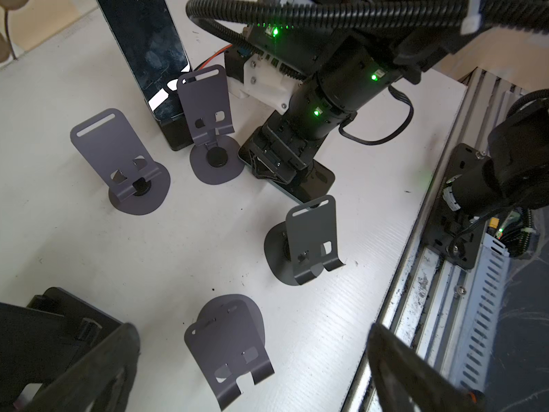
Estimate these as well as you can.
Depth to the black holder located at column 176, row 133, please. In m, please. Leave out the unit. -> 0.327
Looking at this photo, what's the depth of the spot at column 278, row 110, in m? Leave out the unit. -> 0.245
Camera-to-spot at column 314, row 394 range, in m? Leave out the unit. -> 0.264
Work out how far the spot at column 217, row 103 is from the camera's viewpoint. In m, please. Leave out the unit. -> 0.278
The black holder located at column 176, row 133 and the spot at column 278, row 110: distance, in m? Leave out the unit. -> 0.170
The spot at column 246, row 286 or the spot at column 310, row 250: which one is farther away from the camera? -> spot at column 246, row 286
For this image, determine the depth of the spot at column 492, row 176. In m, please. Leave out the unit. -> 0.318
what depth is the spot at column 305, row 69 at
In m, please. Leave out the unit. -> 0.193
